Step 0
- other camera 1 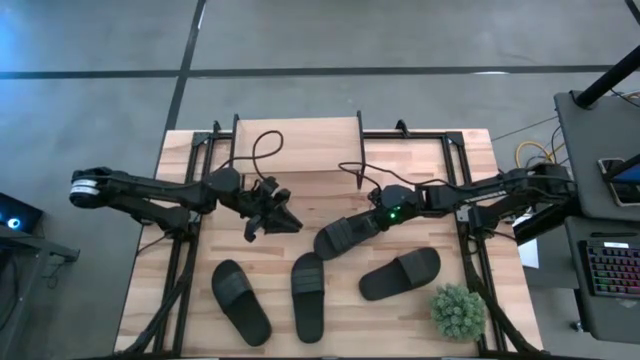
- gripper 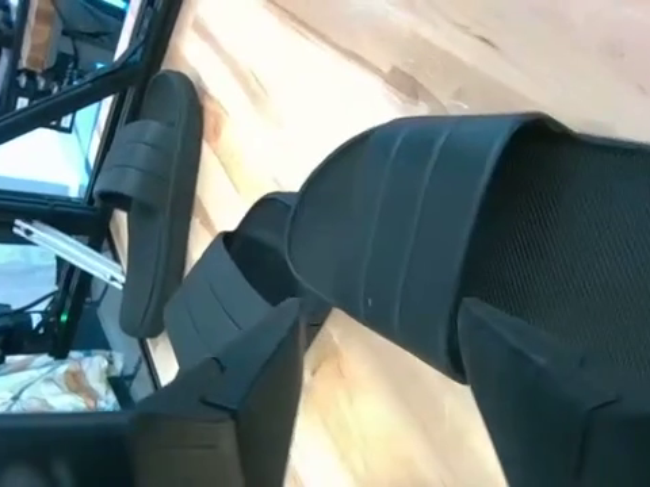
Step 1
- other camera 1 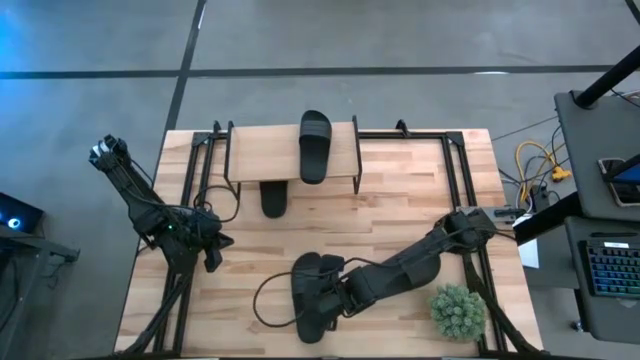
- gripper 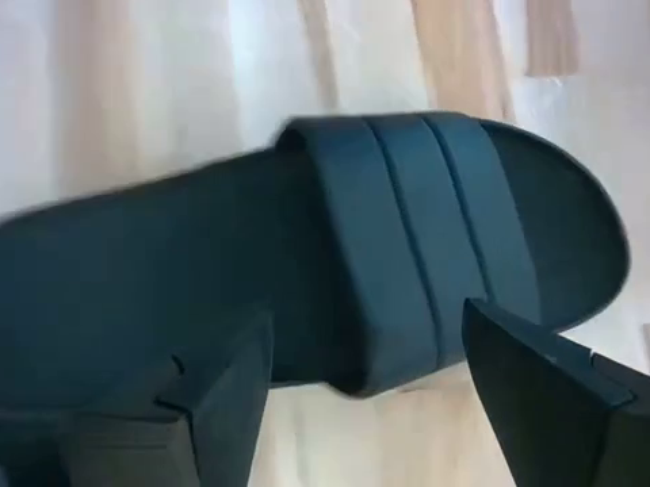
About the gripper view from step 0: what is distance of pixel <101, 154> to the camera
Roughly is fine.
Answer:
64 centimeters.
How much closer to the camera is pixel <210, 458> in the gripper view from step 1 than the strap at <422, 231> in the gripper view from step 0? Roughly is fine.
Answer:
9 centimeters.
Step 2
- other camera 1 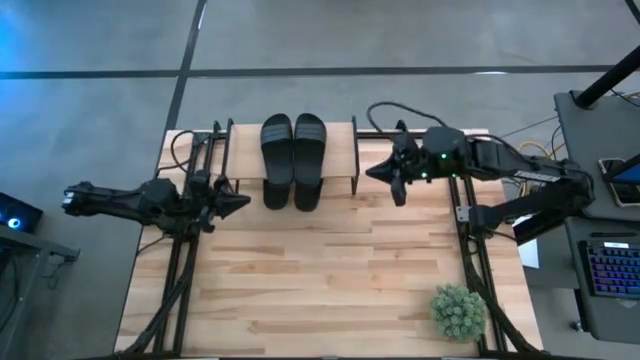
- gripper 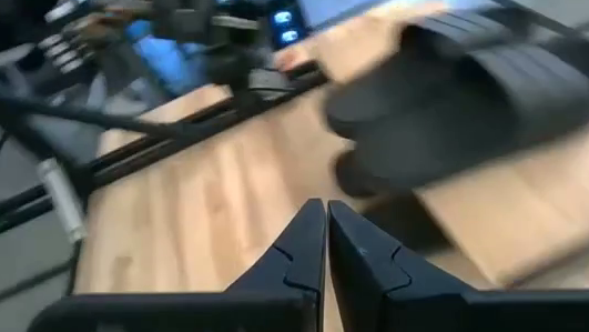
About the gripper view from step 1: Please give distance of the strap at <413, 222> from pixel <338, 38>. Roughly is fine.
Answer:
12 centimeters.
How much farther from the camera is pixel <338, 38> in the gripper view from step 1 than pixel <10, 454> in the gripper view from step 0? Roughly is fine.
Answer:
18 centimeters.
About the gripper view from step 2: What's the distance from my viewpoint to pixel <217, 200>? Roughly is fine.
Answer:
62 centimeters.
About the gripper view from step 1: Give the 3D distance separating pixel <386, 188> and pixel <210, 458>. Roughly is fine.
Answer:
10 centimeters.
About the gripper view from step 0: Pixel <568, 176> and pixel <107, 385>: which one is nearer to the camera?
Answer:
Pixel <568, 176>.
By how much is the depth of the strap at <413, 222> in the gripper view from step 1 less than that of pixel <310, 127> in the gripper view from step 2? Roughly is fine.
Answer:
52 centimeters.
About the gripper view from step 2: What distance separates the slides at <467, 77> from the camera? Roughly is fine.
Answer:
37 centimeters.
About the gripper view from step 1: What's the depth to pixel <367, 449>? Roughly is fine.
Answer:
19 centimeters.
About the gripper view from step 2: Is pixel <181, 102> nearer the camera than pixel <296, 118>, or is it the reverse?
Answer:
Pixel <296, 118>.
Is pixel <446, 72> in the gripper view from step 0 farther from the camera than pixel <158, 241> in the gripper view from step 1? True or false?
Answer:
True.
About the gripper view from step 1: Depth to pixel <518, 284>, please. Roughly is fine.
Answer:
15 centimeters.
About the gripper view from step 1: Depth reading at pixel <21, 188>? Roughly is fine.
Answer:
19 centimeters.
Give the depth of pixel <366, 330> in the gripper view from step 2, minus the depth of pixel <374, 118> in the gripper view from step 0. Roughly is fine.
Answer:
-20 centimeters.
